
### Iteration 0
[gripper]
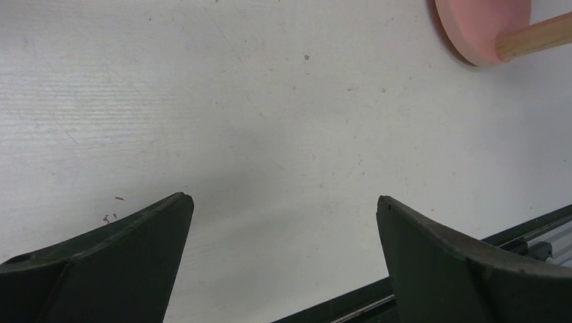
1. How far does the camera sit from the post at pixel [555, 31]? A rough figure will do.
12 in
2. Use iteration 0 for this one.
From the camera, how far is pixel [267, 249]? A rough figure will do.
10 in

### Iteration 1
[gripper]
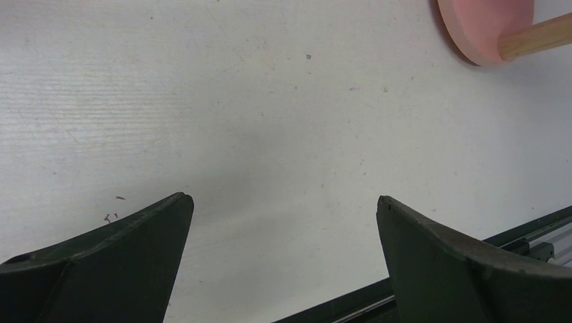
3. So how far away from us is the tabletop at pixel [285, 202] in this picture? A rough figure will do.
10 in
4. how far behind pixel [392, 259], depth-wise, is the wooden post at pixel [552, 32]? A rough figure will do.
8 in
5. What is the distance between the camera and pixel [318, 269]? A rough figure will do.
11 in

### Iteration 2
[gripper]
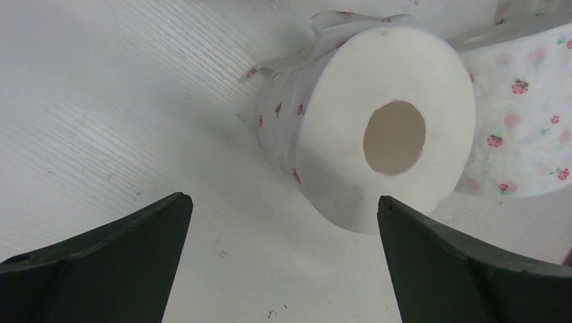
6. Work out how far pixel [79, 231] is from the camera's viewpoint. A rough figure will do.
9 in
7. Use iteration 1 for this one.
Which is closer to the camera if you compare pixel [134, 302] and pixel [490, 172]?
Pixel [134, 302]
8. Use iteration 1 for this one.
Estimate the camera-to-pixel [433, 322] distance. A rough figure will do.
3 in
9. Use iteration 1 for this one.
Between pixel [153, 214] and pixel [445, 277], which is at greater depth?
Pixel [153, 214]
